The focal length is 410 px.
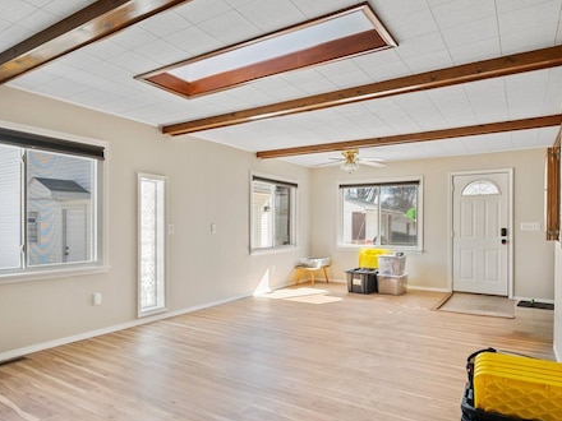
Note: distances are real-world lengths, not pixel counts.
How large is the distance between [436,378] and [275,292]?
4.21 meters

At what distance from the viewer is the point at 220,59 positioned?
3698 millimetres

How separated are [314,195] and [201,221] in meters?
3.71

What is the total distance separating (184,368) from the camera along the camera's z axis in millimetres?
3409

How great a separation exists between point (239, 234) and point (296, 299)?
142cm

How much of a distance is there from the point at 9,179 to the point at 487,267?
719 cm

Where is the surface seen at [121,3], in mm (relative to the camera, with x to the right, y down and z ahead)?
(-856, -1108, 2213)

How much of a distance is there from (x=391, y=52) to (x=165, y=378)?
9.99ft

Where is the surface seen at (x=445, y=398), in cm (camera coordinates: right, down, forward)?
(115, 133, 289)

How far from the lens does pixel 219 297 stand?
20.2 feet

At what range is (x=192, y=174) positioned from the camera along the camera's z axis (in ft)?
18.8

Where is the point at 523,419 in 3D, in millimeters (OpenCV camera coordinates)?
(844, 733, 1454)

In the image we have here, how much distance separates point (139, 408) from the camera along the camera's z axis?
2629mm

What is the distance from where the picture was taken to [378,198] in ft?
27.7

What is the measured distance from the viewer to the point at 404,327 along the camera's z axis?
4921 mm

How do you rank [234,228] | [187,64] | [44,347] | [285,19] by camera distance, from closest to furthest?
[285,19]
[187,64]
[44,347]
[234,228]

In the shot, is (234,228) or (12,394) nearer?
(12,394)

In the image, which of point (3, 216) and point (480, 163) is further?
point (480, 163)

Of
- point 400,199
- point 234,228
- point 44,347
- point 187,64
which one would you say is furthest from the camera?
point 400,199

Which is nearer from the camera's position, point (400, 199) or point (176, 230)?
point (176, 230)

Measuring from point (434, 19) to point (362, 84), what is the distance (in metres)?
1.17

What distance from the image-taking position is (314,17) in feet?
8.48

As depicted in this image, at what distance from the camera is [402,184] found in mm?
8087
